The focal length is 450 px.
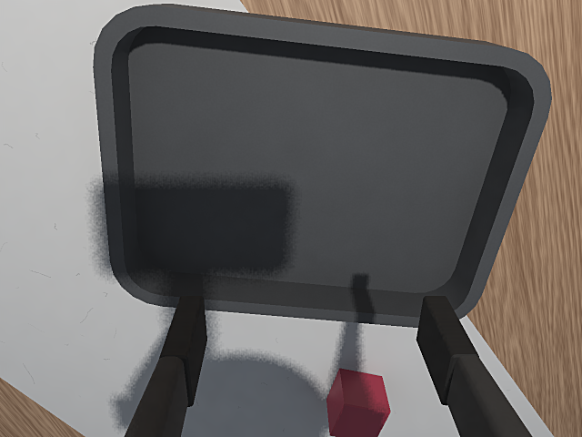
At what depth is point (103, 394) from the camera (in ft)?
0.923

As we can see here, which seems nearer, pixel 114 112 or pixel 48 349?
pixel 114 112

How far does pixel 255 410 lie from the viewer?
28.8 centimetres

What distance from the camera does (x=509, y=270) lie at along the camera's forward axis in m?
0.241

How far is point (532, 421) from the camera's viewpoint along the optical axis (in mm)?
294

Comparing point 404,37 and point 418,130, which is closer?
point 404,37

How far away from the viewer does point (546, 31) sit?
0.613 feet

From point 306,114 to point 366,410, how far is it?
164mm

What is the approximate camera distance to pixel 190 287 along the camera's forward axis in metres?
0.226

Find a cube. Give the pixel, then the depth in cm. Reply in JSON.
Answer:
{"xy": [356, 404], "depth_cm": 24.9}

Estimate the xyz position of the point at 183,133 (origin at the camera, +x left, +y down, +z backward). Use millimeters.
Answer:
(48, -38, -202)

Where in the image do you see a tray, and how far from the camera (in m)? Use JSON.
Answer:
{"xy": [308, 161], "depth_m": 0.209}

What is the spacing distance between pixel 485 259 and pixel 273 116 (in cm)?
11.8

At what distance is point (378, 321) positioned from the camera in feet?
0.741

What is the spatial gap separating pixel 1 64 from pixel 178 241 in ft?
0.354

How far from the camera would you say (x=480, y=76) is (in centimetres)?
19.1

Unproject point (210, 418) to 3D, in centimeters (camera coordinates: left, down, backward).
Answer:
(5.2, 12.9, -29.1)

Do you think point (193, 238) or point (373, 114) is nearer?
point (373, 114)

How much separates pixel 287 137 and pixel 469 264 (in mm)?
107
